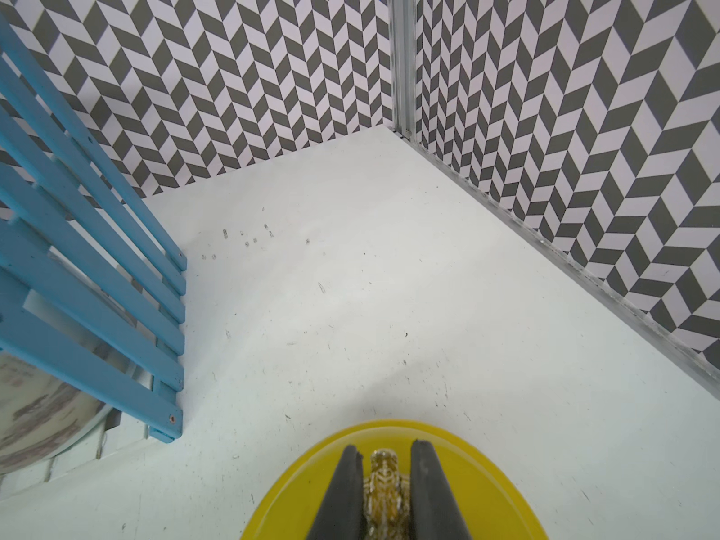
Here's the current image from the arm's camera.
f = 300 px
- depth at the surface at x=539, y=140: 0.340 m
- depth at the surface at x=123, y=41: 0.380 m
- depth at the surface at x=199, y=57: 0.416 m
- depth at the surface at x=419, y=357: 0.258 m
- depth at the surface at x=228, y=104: 0.461 m
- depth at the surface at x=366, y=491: 0.073 m
